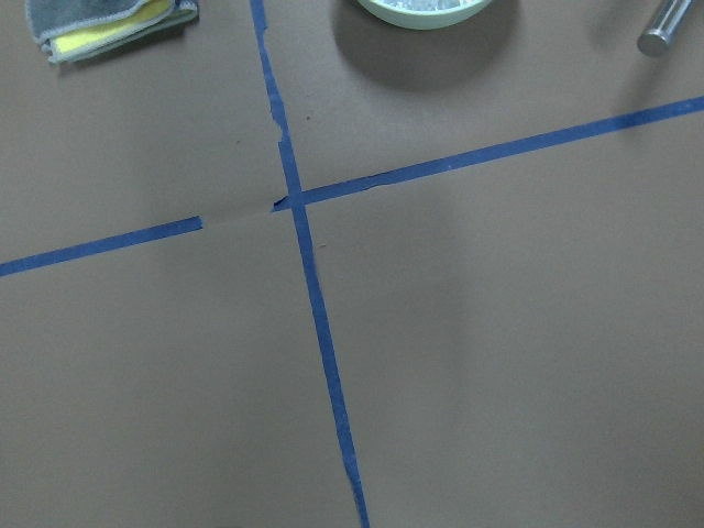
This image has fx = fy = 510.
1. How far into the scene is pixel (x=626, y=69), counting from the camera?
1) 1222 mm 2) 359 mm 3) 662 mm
2
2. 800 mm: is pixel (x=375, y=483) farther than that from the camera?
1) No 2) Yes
1
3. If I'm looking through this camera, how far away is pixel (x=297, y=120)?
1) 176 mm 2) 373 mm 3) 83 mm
2
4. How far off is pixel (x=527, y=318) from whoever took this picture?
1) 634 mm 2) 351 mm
2
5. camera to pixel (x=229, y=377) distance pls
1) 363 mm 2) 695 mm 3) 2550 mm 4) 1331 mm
1
